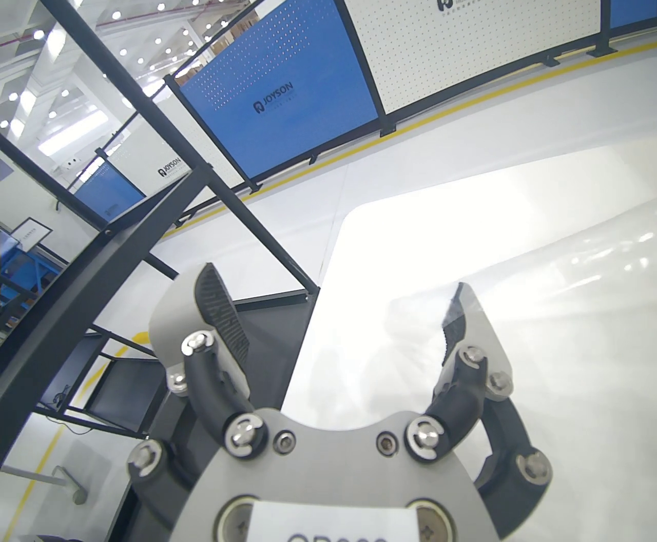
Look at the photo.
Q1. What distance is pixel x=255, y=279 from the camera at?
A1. Somewhere near 1.42 meters.

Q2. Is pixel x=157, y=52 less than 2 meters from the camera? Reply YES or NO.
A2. NO.

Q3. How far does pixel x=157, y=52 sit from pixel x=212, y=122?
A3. Approximately 2.97 meters.

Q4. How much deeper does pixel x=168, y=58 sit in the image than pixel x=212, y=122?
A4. Something like 1.39 meters.

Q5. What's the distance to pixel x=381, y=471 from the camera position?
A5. Approximately 0.06 meters.

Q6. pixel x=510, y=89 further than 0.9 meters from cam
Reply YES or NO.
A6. YES.

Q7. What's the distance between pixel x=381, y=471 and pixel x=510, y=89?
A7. Straight line: 2.25 meters.

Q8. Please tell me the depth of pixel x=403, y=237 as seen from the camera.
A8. About 0.27 meters.

